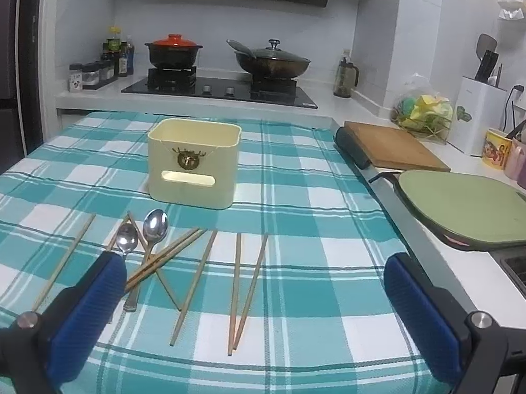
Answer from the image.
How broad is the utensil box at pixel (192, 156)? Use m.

0.158 m.

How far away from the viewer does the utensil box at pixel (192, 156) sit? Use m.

0.520 m.

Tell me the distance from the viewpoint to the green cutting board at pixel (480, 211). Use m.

0.484 m.

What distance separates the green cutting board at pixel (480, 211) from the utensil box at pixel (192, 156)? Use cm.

55.5 cm.

